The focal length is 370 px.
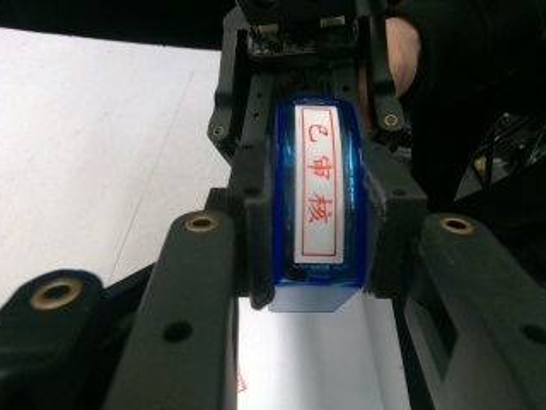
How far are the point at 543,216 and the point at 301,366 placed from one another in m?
0.243

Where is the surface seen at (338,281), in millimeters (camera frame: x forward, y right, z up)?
(97, 17, -20)

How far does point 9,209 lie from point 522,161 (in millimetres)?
888

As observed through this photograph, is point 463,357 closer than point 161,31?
Yes

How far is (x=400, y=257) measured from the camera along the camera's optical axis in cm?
9.0

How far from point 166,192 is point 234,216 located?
246 millimetres

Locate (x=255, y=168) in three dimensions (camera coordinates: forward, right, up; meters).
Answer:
(0.099, -0.005, 0.010)

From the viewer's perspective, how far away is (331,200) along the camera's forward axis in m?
0.099

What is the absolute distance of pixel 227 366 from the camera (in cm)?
5.2

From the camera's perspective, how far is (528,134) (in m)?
0.747

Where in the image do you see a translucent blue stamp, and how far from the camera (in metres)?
[318, 205], 0.098 metres

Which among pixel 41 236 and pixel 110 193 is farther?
pixel 110 193

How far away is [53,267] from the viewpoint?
26.3 centimetres

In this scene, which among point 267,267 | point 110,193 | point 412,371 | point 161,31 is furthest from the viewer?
point 161,31

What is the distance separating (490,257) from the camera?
2.68 inches

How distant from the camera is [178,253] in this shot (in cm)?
7.1

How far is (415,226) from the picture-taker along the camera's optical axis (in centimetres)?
8.6

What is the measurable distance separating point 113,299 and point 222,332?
30 millimetres
